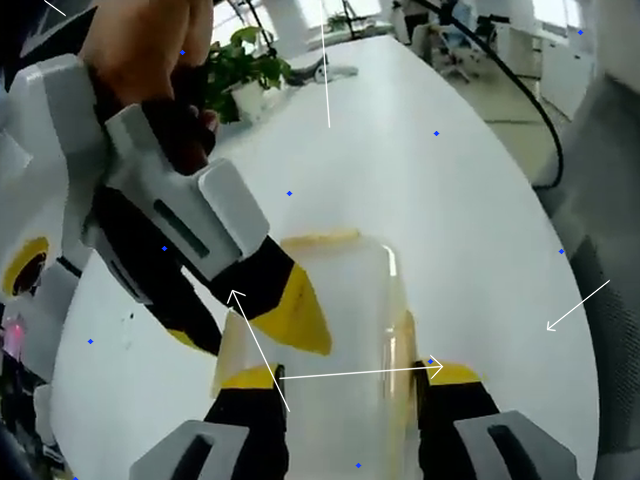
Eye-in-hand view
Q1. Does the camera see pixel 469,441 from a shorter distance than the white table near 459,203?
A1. yes

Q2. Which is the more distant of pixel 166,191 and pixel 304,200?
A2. pixel 304,200

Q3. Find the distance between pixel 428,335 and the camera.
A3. 17 cm

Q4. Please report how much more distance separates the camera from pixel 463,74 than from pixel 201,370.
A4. 189 cm

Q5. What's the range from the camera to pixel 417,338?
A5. 17 cm

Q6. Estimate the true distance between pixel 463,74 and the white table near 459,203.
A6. 309 cm

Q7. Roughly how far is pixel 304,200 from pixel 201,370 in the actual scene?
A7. 24 cm

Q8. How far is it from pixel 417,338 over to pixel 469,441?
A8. 14 cm

